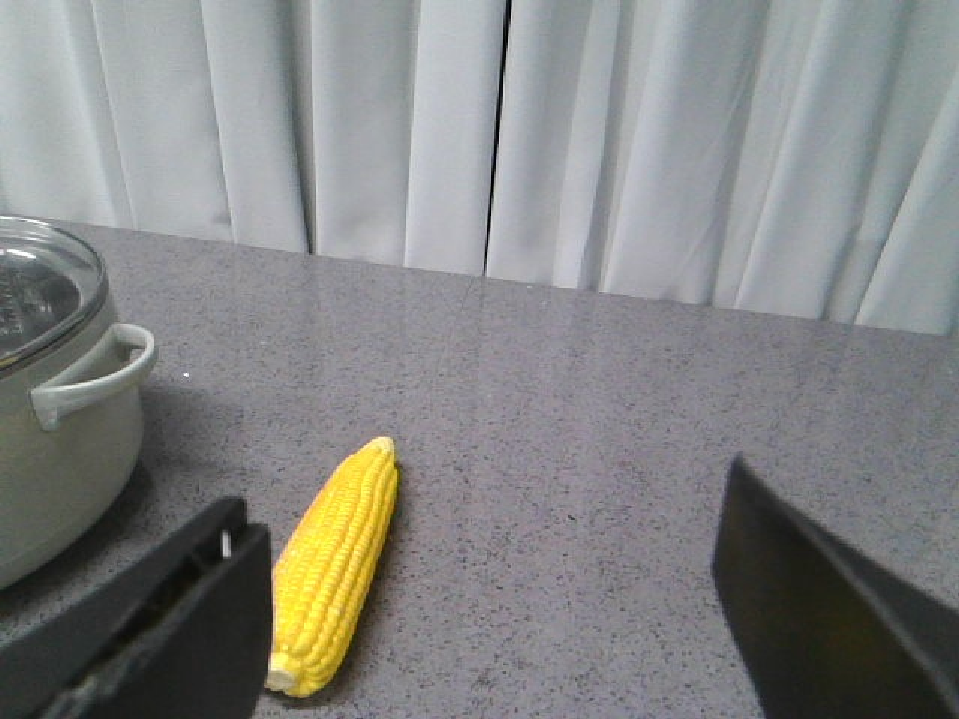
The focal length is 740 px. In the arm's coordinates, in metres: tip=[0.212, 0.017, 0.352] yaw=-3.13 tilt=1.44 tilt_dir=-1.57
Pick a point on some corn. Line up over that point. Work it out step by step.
Corn: pixel (337, 563)
Going straight down, the gripper lands: below the image
Error right in the image ≈ -0.067 m
Error up in the image ≈ 0.191 m
Image right, in the arm's axes = (cos(yaw), sin(yaw)) = (cos(-3.13), sin(-3.13)) = (-1.000, -0.012)
Image up, in the arm's axes = (-sin(yaw), cos(yaw)) = (0.012, -1.000)
Move = error right × image right + error up × image up = -0.067 × (-1.000, -0.012) + 0.191 × (0.012, -1.000) = (0.069, -0.190) m
New position = tip + move = (0.212, 0.017) + (0.069, -0.190) = (0.281, -0.173) m
Length of the move = √(0.069² + (-0.190)²) = 0.202 m
Lined up before moving (within 0.02 m)? 0.202 ≥ 0.02, so no
